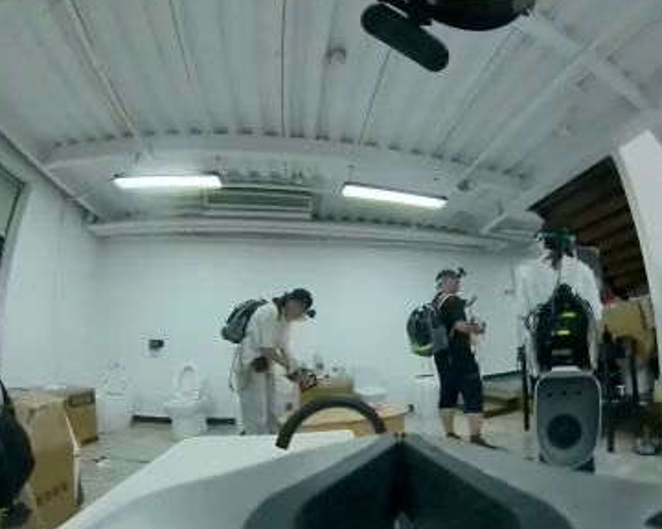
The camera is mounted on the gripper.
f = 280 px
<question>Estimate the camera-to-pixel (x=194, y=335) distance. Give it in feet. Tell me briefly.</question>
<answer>Estimated at 11.5 ft.</answer>
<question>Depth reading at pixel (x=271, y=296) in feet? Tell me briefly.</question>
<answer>Around 12.1 ft.</answer>
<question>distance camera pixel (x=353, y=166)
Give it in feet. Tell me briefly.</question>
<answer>Its depth is about 9.6 ft.</answer>
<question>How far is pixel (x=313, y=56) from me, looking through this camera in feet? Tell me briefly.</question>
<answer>Somewhere near 5.8 ft.</answer>
